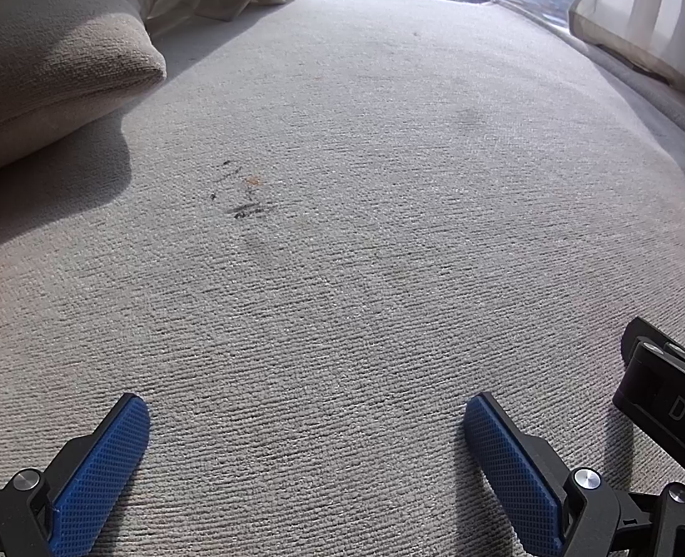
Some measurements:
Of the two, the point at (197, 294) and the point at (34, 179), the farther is the point at (34, 179).
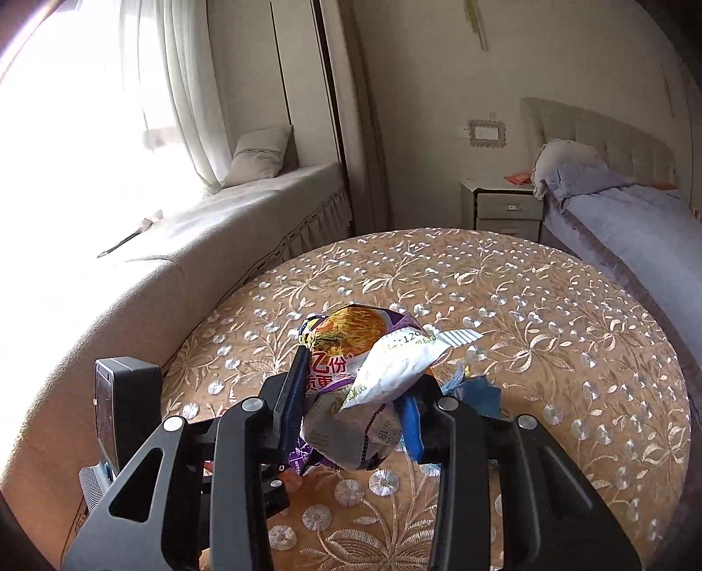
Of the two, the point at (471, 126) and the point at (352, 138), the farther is the point at (471, 126).
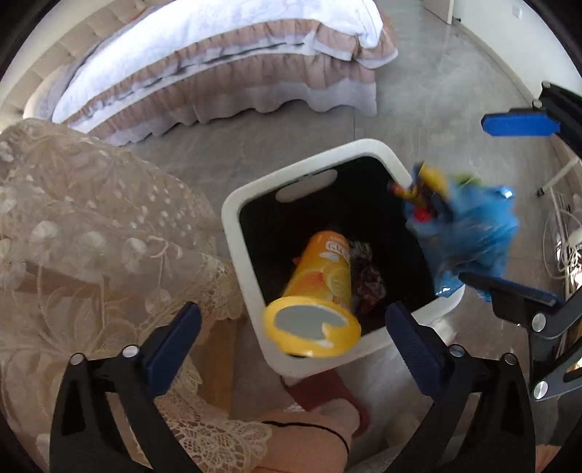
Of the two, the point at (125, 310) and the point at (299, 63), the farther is the point at (299, 63).
